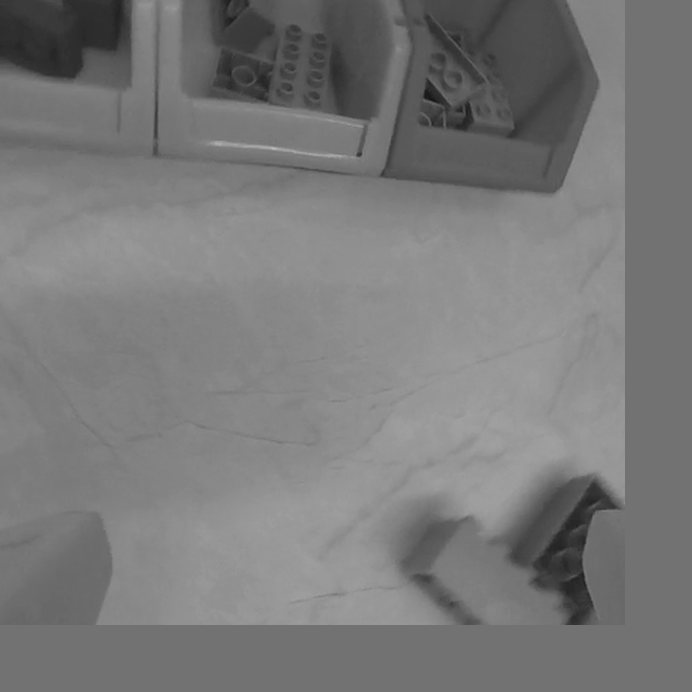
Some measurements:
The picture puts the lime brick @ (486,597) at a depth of 235 mm.
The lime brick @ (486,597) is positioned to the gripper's right.
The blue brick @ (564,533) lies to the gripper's right.
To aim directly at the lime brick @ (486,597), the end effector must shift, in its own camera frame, down.
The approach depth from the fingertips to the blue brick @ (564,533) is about 134 mm.
